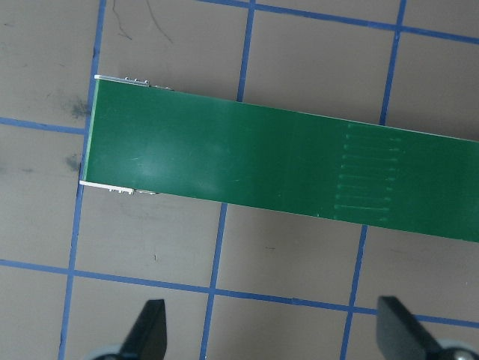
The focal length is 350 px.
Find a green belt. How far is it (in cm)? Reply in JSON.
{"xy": [159, 140], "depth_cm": 51.0}
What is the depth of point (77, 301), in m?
0.592
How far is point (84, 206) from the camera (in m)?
0.584
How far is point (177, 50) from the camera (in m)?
0.573
